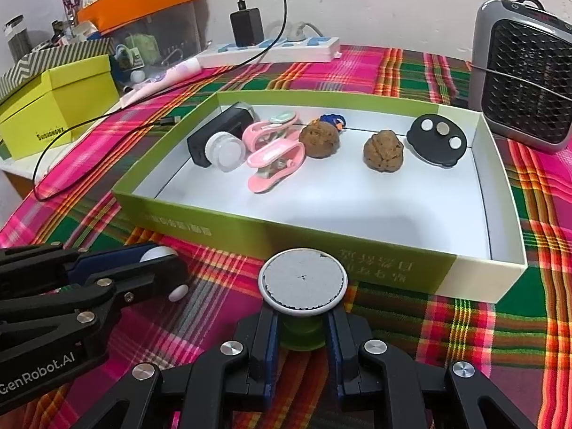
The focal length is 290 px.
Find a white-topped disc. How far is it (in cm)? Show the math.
Location: (302, 278)
Edges: (258, 283), (347, 283)
Apparent span = 347 − 258 = 89 px
True span ≈ 3.4 cm
Depth = focal length × true span ÷ apparent span = 290 × 3.4 ÷ 89 = 11.1 cm
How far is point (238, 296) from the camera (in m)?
0.146
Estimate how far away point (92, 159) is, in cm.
28.1
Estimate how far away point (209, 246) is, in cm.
16.8
